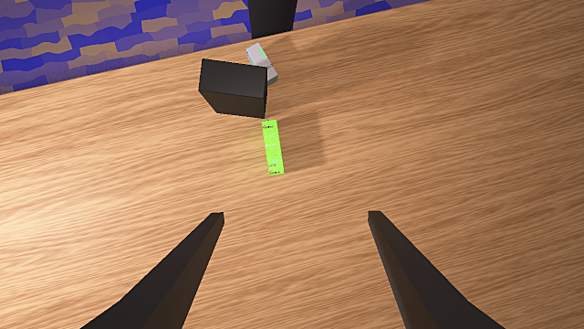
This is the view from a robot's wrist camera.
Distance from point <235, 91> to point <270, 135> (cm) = 9.9
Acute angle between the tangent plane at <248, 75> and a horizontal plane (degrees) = 0
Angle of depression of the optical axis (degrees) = 85
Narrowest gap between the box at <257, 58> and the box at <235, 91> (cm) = 1.1
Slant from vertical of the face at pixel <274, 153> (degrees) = 90
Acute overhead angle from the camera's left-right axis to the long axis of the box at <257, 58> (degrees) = 59
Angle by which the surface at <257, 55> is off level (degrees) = 1
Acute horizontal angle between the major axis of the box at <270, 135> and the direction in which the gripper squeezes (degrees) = 82
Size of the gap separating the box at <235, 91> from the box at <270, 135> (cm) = 0.9
